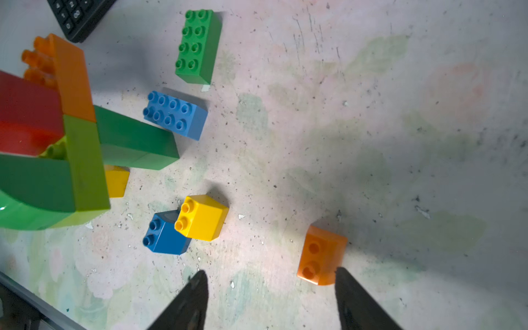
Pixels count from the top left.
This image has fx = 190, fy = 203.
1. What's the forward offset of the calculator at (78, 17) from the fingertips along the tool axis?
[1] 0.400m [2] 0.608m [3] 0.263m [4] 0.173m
3
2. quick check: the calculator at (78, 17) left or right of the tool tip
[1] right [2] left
2
